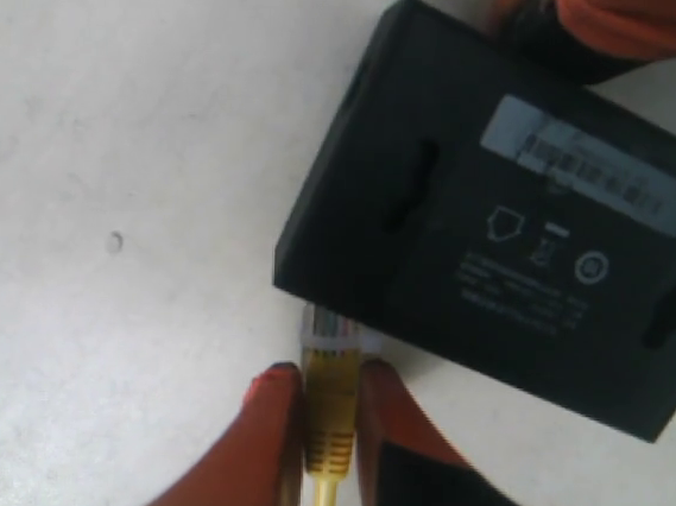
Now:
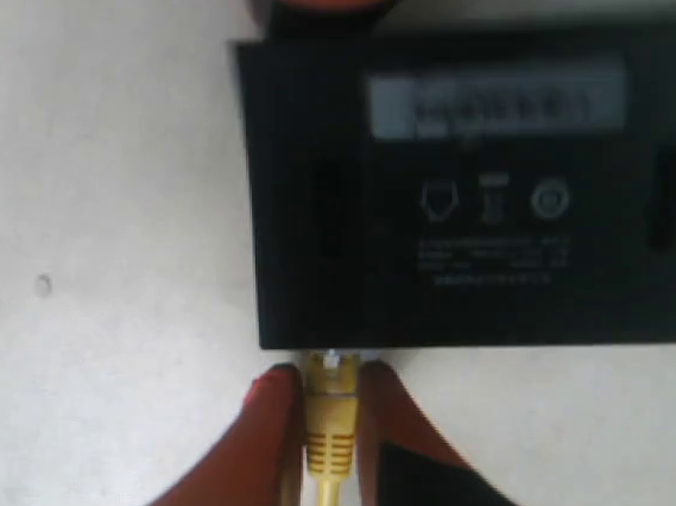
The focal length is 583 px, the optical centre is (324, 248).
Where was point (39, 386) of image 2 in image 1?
[79, 338]
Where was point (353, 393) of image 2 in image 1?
moved
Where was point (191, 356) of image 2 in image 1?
[232, 346]
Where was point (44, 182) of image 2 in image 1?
[143, 146]
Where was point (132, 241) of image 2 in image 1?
[209, 223]
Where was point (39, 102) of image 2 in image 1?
[162, 71]
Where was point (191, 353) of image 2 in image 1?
[233, 342]
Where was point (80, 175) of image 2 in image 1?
[179, 148]
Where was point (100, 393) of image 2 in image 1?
[135, 359]
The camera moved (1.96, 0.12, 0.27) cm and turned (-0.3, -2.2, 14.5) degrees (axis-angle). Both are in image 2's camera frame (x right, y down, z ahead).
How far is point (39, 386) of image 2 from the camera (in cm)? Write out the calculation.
Match in image 1: (79, 338)
Lens distortion: small
Without the rotation = (79, 338) rotated by (0.3, 2.2, -14.5) degrees = (134, 388)
Shift in x = 134 - 39 = 95 px
Pixels from centre = 134 - 324 = -190 px
Depth = (focal length * move right - pixels from centre * move ahead) / shift = (583 * 1.96 - (-190) * 0.27) / 95 = (1142.68 - (-51.3)) / 95 = 1193.98 / 95 = 12.6 cm
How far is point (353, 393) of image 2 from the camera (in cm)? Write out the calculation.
Match in image 1: it moved, so can't triangulate
Depth ~ 11.3 cm
